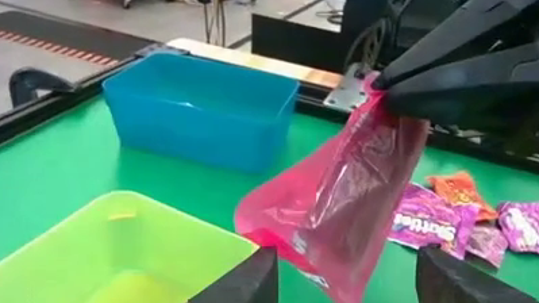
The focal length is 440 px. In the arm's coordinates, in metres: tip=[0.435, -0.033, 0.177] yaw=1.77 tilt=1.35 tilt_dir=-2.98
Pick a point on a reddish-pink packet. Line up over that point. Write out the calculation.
Reddish-pink packet: at (332, 204)
Where the gripper would land: below the image
Error right in the image: about -0.004 m
Error up in the image: about 0.020 m
Image right, in the arm's axes = (cos(yaw), sin(yaw)) = (cos(1.77), sin(1.77)) = (-0.198, 0.980)
Image up, in the arm's axes = (-sin(yaw), cos(yaw)) = (-0.980, -0.198)
Move = error right * image right + error up * image up = -0.004 * (-0.198, 0.980) + 0.020 * (-0.980, -0.198) = (-0.019, -0.008) m
New position = tip + move = (0.435, -0.033) + (-0.019, -0.008) = (0.416, -0.041) m
Distance to move = sqrt((-0.019)^2 + (-0.008)^2) = 0.021 m
Lined up already (within 0.02 m)? 0.021 >= 0.02, so no
